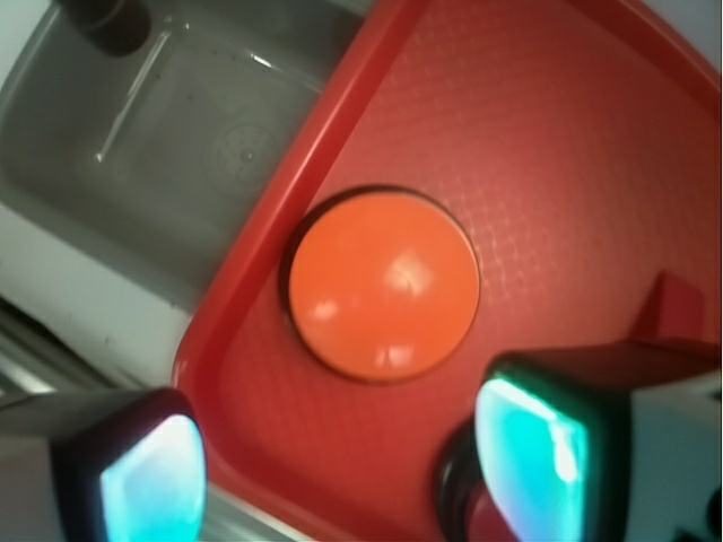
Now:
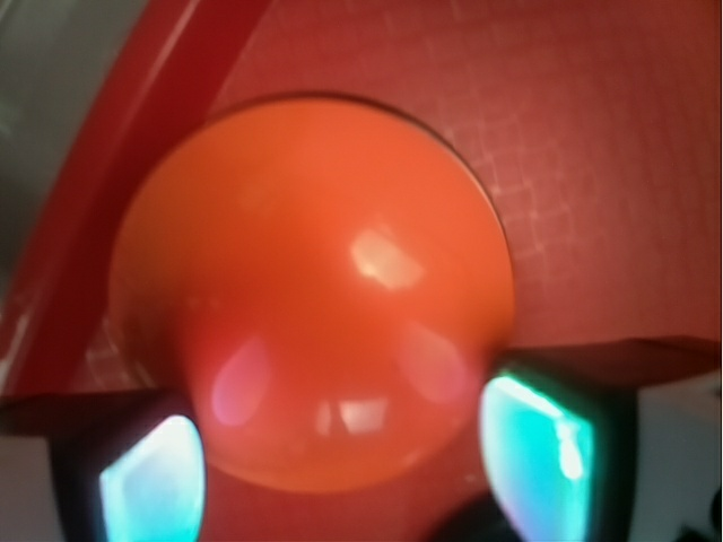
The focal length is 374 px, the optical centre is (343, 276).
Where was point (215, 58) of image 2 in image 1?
[320, 169]
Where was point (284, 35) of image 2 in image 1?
[356, 155]
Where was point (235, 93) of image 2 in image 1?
[328, 187]
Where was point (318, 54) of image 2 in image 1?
[374, 166]
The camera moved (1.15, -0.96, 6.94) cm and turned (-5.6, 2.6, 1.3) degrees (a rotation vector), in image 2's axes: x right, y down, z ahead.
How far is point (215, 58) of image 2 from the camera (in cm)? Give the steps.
Match in image 1: (320, 169)
Lens distortion: too large to triangulate
Depth by eye: about 8.4 cm
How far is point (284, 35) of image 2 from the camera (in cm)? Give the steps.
Match in image 1: (356, 155)
Lens distortion: too large to triangulate
Depth by eye: about 9.0 cm
